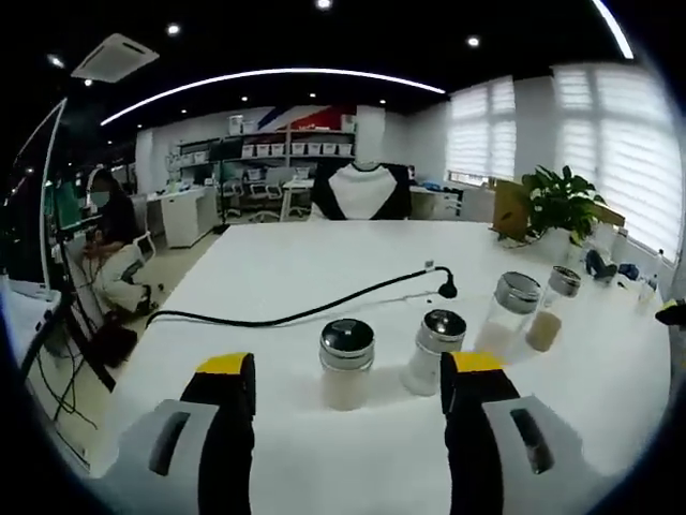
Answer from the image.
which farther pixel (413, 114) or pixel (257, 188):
pixel (413, 114)
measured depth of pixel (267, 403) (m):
0.18
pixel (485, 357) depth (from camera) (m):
0.08
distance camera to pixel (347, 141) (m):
4.53
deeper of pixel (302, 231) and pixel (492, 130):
pixel (492, 130)
